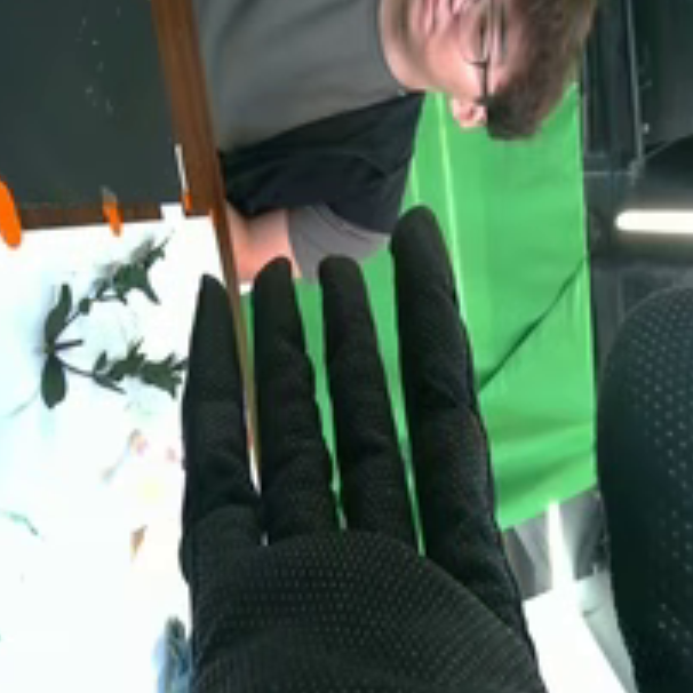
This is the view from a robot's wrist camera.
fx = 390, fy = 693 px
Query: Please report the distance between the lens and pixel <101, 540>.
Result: 20.3 cm
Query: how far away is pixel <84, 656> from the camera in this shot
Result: 18.2 cm
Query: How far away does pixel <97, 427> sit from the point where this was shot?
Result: 21.3 cm
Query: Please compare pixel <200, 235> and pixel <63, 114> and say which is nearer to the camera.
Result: pixel <63, 114>
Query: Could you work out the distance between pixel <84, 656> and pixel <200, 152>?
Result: 32.7 cm
